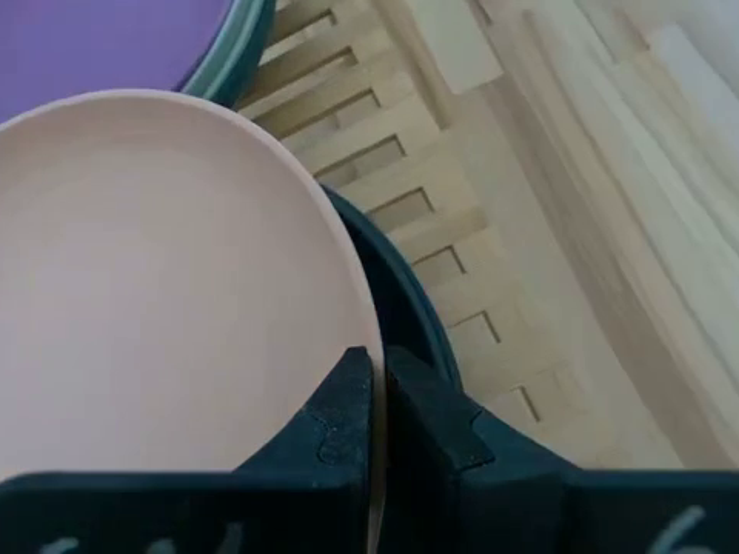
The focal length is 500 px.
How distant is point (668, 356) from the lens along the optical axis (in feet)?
1.009

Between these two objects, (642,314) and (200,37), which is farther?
(642,314)

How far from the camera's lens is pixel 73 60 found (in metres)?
0.216

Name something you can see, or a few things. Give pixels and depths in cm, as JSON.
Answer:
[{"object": "dark teal plate", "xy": [407, 314], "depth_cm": 15.5}, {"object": "greenish plate", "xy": [242, 43], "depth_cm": 18.7}]

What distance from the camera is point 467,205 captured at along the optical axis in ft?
0.611

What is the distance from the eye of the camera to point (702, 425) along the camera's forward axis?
0.292m

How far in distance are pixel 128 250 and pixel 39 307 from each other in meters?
0.034

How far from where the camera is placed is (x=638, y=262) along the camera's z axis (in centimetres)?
32.9

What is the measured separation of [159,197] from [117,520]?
0.122 metres

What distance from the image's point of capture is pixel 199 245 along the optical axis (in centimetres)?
13.8

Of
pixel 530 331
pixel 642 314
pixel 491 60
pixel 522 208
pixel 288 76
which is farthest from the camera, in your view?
pixel 491 60

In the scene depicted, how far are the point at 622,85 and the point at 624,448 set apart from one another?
9.89 inches

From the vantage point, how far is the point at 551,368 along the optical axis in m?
0.162

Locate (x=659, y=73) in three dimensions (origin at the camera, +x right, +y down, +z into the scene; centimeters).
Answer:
(20.5, -14.5, 36.8)

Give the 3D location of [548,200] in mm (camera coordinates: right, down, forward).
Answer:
(124, -53, 356)

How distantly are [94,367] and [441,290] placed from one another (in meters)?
0.113

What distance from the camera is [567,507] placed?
39 mm

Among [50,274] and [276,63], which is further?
[276,63]
